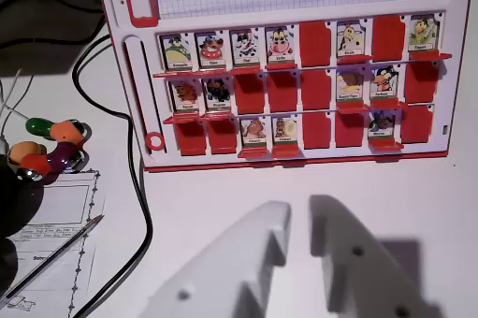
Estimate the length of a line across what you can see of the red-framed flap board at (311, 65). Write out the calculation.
Physical size ≈ 30.7 cm
Edges: (118, 65), (461, 65)
Size in the image = 461 − 118 = 343 px
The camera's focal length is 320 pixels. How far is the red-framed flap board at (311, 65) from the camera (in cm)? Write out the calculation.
Distance = focal length × physical size ÷ size in the image = 320 × 30.7 ÷ 343 = 28.6 cm
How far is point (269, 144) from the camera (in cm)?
32.6
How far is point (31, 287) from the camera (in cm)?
30.6
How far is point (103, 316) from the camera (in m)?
0.291
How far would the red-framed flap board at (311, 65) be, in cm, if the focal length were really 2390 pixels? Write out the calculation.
Distance = focal length × physical size ÷ size in the image = 2390 × 30.7 ÷ 343 = 213.9 cm
